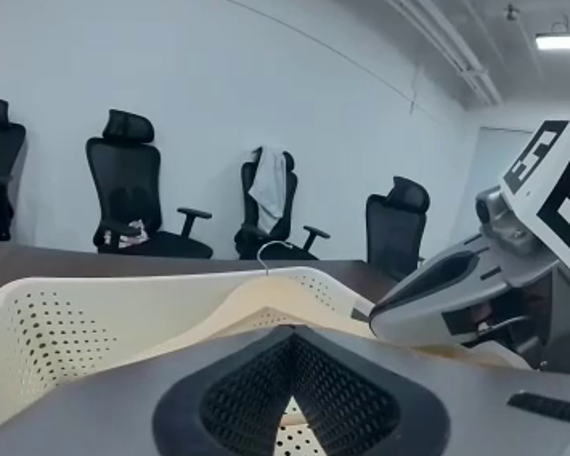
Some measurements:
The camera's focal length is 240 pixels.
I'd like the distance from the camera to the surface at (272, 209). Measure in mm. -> approximately 1790 mm
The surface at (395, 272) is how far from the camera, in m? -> approximately 1.258 m
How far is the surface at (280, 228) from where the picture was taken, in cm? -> approximately 192.0 cm
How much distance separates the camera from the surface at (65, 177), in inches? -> approximately 49.8 in
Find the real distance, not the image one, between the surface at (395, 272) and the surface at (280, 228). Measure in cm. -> approximately 95.5 cm
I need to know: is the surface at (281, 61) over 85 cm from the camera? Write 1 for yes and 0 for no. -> 1
